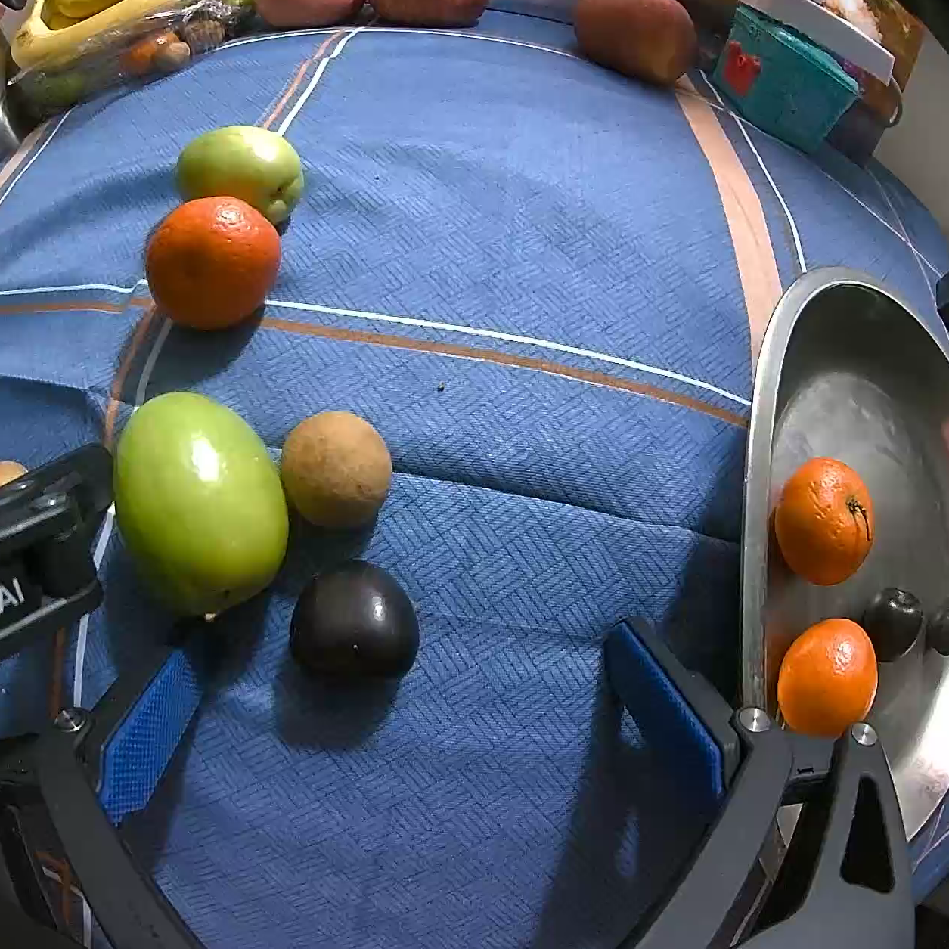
What's the minimum gripper opening that fits around the dark plum? [millimeters] A rough figure will do.

It's about 27 millimeters across.

Could you tell me how far apart the dark plum seen at (354, 620) and the cloth seen at (485, 233) really are? [millimeters] A rough figure will do.

The distance is about 120 millimeters.

Tell me which of the dark plum and the cloth sits nearer to the lens.

That's the dark plum.

